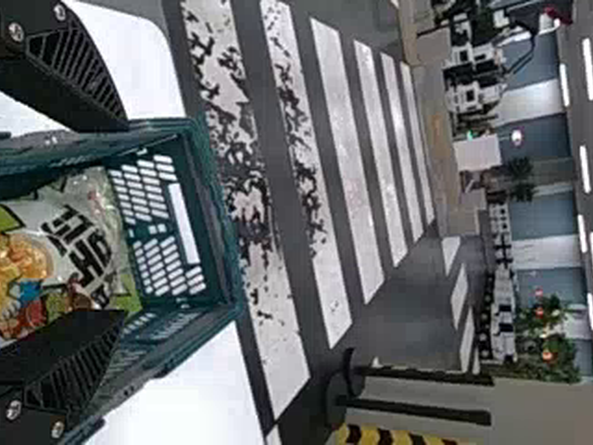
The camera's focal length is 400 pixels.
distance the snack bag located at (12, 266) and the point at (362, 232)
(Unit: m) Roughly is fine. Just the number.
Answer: 3.2
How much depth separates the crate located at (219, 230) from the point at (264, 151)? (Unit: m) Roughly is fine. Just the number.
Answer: 1.8
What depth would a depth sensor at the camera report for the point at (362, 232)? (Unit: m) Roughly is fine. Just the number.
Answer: 3.4
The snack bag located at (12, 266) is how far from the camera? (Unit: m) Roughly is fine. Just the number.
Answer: 0.3
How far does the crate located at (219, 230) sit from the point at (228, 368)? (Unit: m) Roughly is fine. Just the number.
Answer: 0.3
